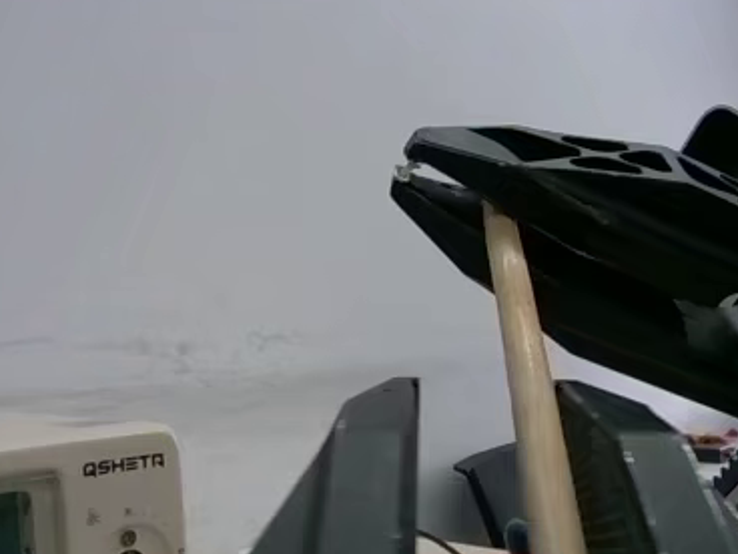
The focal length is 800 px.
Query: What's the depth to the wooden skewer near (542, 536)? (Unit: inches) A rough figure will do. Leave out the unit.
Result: 3
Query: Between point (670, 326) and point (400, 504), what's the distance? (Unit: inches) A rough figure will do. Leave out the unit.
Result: 3
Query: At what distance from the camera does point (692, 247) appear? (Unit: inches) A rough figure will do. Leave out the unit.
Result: 5
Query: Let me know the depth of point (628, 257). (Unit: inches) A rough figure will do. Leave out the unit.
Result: 5
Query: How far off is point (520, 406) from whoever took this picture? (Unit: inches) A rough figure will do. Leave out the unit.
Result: 3
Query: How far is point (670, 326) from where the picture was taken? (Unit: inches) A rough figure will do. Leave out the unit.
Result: 5
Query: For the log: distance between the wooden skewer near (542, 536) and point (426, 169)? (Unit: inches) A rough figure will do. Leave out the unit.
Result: 3
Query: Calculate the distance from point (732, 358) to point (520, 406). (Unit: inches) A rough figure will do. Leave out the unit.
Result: 2
